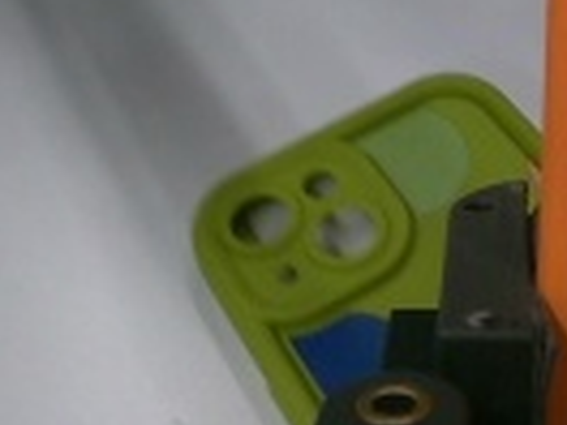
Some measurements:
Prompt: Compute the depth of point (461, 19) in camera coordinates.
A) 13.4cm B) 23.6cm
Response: B

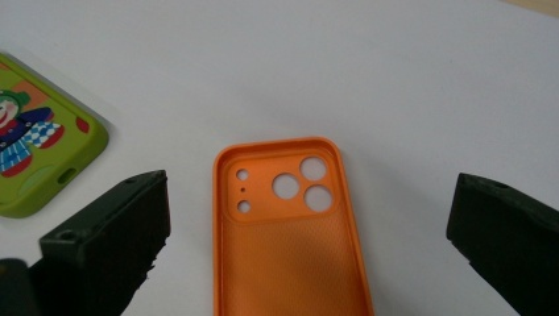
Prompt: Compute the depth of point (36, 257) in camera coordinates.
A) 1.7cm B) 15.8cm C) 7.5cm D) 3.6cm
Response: B

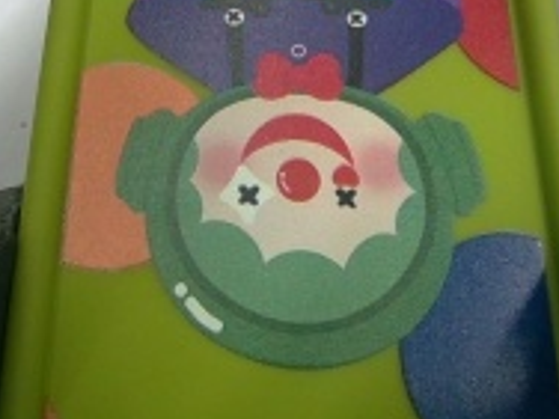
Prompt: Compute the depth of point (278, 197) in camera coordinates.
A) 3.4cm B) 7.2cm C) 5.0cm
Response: B

